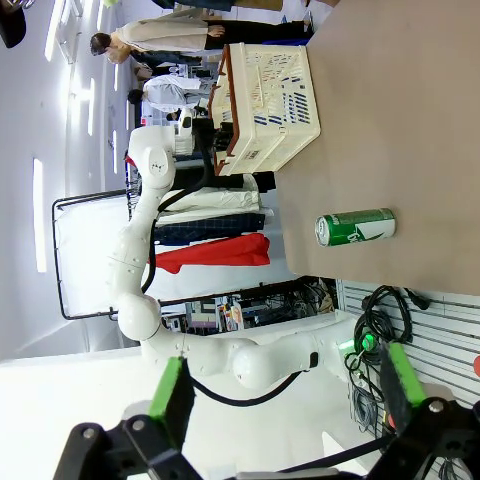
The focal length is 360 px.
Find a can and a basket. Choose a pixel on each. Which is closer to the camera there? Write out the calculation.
Can: pixel (350, 227), depth ≈ 56.7 cm
Basket: pixel (261, 94), depth ≈ 77.4 cm
Compare the depths: 56.7 < 77.4
Closer to the camera: can
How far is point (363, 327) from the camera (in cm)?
97.9
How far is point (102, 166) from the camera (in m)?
5.624
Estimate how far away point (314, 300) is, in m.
3.281
